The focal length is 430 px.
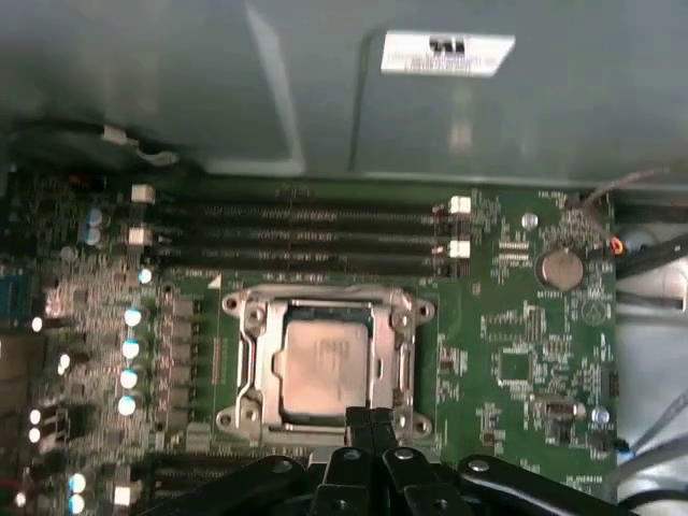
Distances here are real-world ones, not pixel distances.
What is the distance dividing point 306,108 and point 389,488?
114 millimetres

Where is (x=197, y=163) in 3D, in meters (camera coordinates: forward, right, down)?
(0.209, -0.071, -0.049)

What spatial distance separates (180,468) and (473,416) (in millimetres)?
142

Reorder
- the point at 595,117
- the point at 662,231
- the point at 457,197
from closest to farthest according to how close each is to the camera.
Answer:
1. the point at 595,117
2. the point at 457,197
3. the point at 662,231

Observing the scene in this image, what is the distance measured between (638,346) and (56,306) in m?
0.298

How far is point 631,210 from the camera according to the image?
0.228 m

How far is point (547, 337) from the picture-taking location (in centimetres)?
20.9

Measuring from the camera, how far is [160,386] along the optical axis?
204 mm

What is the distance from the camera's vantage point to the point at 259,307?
200 millimetres

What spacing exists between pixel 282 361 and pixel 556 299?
0.452 ft

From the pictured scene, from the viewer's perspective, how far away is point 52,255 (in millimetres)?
209

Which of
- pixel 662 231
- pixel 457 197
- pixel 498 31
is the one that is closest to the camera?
pixel 498 31

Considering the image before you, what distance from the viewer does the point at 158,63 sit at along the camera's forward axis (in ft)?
0.393

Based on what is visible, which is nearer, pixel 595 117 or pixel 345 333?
pixel 595 117

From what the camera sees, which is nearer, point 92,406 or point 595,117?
point 595,117

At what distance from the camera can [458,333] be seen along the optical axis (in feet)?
0.684

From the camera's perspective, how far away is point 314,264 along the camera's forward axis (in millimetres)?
209

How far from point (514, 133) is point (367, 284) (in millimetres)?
93

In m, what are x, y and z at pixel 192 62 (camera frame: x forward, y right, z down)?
(0.118, -0.042, -0.056)

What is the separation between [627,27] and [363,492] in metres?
0.117

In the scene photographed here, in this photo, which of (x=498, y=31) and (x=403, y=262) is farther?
(x=403, y=262)

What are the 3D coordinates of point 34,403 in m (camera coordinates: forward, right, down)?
(0.202, -0.147, 0.068)

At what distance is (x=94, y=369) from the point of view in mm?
205
